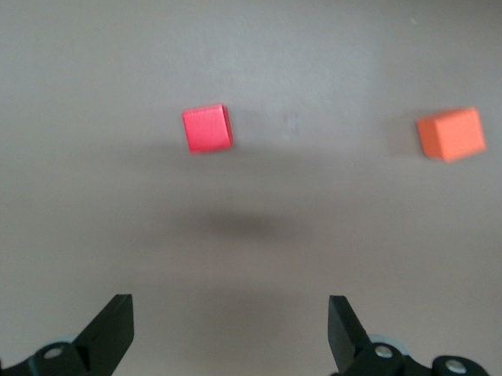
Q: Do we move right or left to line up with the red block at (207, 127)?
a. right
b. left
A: b. left
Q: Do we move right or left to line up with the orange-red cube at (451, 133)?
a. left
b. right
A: b. right
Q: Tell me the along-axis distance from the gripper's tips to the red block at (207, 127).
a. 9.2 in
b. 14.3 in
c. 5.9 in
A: a. 9.2 in
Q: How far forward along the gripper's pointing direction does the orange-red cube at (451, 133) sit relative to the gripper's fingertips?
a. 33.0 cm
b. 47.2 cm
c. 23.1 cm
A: c. 23.1 cm
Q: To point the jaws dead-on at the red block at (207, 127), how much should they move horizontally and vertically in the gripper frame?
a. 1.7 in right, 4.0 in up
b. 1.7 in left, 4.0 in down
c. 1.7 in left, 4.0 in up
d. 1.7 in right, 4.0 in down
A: c. 1.7 in left, 4.0 in up
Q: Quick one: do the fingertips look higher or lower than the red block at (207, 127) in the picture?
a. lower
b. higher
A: a. lower
